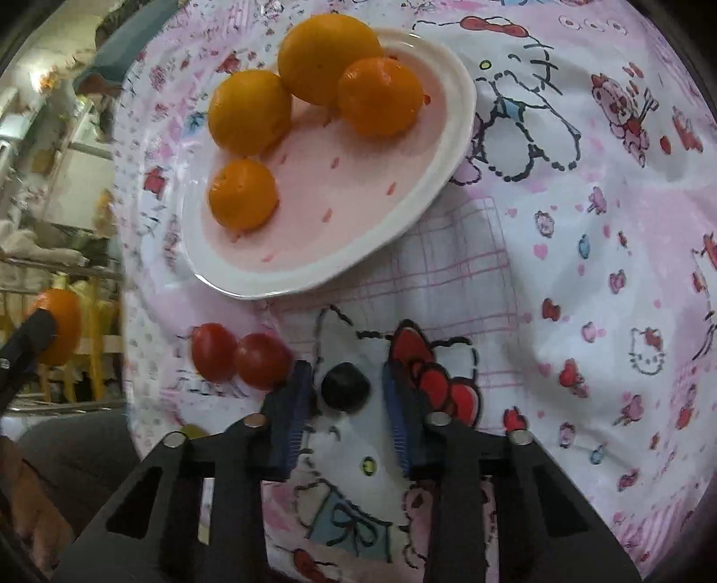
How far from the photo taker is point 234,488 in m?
0.050

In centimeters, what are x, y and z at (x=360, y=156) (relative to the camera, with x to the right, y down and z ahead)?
(0.7, -7.7, 13.6)

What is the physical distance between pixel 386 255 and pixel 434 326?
0.037 meters

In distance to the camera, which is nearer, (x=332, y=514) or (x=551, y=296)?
(x=551, y=296)

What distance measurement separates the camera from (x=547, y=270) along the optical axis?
0.078 metres

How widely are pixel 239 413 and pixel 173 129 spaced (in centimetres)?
31.1

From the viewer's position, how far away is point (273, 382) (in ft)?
0.448

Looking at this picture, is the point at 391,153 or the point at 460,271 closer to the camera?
the point at 460,271

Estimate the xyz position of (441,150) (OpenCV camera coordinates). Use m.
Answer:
(0.038, -0.059, 0.095)

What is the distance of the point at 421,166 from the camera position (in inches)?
4.25

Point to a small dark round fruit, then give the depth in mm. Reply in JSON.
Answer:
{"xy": [346, 386], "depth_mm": 117}

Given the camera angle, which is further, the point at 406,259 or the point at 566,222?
the point at 406,259

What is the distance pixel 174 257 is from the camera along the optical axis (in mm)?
195

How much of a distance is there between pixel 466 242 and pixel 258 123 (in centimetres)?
13.5

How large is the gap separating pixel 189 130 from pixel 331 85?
0.189 meters

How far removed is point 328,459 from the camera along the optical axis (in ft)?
0.411

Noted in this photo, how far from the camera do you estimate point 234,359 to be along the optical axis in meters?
0.143

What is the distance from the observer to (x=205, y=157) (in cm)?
17.6
